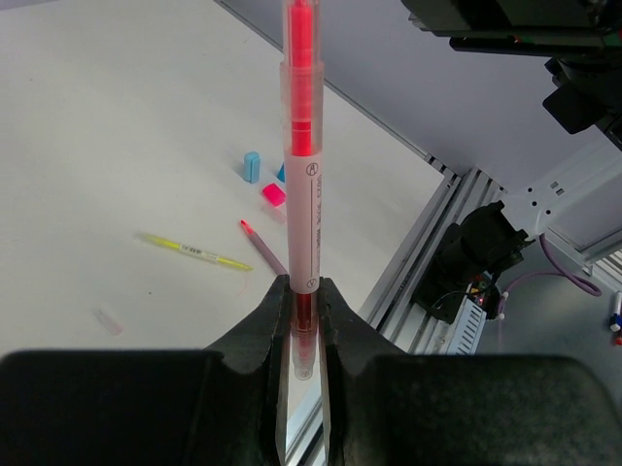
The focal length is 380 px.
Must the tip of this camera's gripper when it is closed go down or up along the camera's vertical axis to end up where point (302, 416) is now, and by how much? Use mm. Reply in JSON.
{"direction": "down", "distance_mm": 179}

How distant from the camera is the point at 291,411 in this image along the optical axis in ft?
1.354

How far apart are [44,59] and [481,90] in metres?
0.739

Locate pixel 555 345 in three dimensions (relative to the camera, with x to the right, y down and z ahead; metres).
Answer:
(0.396, 0.177, 0.611)

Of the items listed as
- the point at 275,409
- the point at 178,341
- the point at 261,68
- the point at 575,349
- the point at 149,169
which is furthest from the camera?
the point at 261,68

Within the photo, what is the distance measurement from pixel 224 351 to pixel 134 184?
0.478 meters

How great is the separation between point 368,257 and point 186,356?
0.546m

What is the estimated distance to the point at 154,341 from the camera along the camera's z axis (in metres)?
0.399

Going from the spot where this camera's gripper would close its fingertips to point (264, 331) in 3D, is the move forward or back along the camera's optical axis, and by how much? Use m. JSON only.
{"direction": "back", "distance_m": 0.060}

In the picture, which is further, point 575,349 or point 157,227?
point 575,349

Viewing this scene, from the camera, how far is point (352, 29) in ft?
2.561

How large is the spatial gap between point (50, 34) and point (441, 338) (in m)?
0.748

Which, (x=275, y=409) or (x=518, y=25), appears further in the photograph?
(x=518, y=25)

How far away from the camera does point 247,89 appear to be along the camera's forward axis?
68.0 centimetres

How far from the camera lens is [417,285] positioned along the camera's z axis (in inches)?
22.51

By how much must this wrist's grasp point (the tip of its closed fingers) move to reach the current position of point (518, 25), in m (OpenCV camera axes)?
(0.059, -0.078, -0.045)

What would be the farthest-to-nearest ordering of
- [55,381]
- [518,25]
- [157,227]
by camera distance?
[157,227] > [518,25] > [55,381]

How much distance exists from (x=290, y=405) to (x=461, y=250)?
32.4 centimetres

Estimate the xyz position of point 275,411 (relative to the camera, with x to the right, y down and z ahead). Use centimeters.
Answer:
(-0.7, 3.2, 6.9)

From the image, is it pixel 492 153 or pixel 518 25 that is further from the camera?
pixel 492 153

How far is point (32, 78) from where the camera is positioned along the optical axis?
52.5cm

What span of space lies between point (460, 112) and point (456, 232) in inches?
10.87

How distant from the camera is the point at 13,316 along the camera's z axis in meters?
0.365

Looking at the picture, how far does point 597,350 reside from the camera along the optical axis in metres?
0.640

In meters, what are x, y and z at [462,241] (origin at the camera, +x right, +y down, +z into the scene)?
(0.221, 0.007, 0.559)

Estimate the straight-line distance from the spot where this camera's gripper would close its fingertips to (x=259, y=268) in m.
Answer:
0.350

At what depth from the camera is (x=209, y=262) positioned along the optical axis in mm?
471
